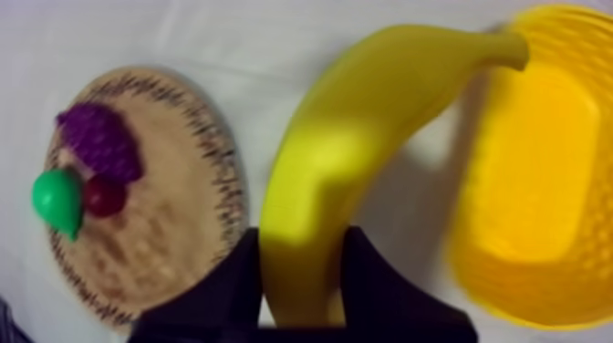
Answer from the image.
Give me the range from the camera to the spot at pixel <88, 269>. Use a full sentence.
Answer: The z-distance from the camera to the spot at pixel <88, 269> is 363 millimetres.
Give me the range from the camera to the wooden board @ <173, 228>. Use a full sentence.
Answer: The z-distance from the camera to the wooden board @ <173, 228> is 337 millimetres.
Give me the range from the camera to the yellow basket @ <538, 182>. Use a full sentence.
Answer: The z-distance from the camera to the yellow basket @ <538, 182> is 272 millimetres.
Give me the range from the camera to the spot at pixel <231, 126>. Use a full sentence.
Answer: The z-distance from the camera to the spot at pixel <231, 126> is 324 millimetres.
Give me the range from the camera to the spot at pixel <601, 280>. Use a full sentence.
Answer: The z-distance from the camera to the spot at pixel <601, 280> is 207 millimetres.
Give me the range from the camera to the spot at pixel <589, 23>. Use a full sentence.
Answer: The z-distance from the camera to the spot at pixel <589, 23> is 189 millimetres.
